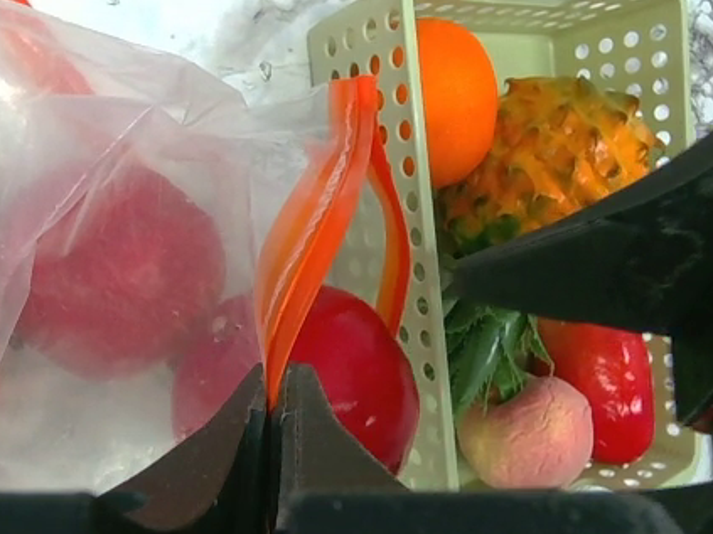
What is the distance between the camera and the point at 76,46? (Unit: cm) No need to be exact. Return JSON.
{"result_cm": 26}

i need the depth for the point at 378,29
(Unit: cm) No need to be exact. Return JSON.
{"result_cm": 28}

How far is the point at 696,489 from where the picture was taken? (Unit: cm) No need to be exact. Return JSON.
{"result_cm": 13}

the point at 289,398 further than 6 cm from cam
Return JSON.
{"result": true}

